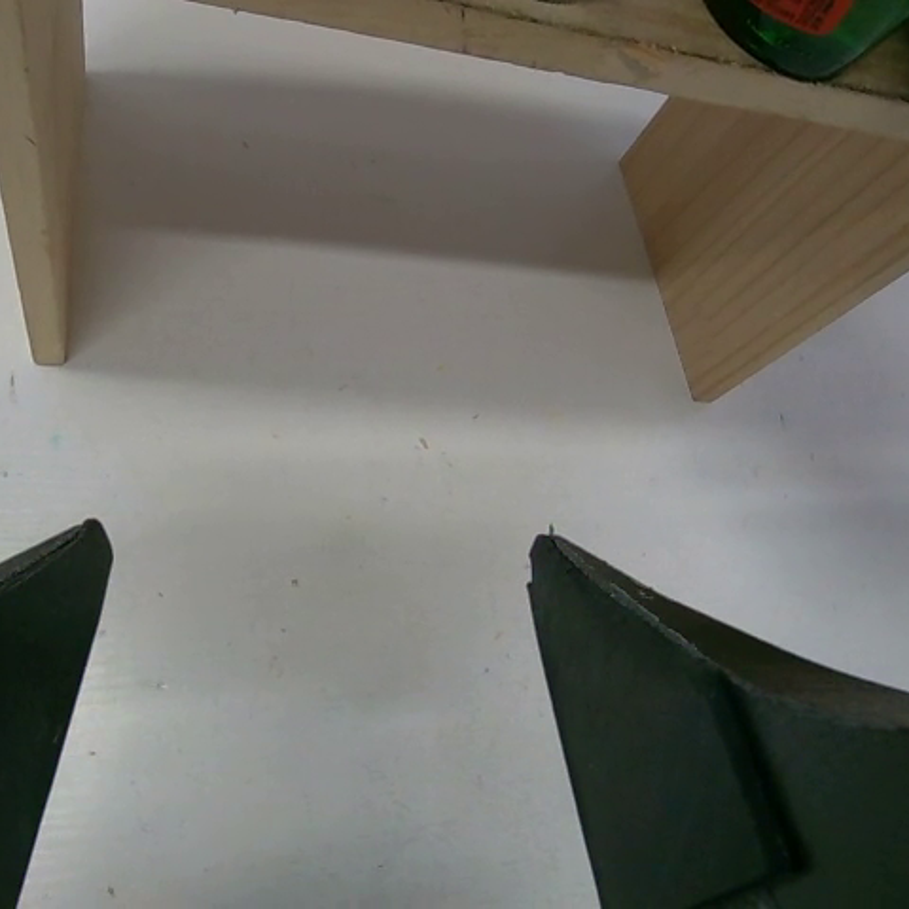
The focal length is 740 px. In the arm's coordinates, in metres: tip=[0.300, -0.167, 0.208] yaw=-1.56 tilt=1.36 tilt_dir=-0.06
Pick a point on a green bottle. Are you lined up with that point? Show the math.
Green bottle: pixel (805, 38)
Going straight down, the gripper lands at: (200, 696)
Gap right in the picture ≈ 0.142 m
Gap up in the picture ≈ 0.169 m
Picture right, in the arm's axes = (cos(yaw), sin(yaw)) = (cos(-1.56), sin(-1.56)) = (0.011, -1.000)
Picture up, in the arm's axes = (-sin(yaw), cos(yaw)) = (1.000, 0.011)
Move = gap right * picture right + gap up * picture up = 0.142 * (0.011, -1.000) + 0.169 * (1.000, 0.011) = (0.171, -0.140) m
Goal = tip + move = (0.300, -0.167) + (0.171, -0.140) = (0.471, -0.307) m
Distance to move = sqrt(0.171^2 + (-0.140)^2) = 0.221 m
Lined up (within 0.02 m)? 0.221 >= 0.02, so no
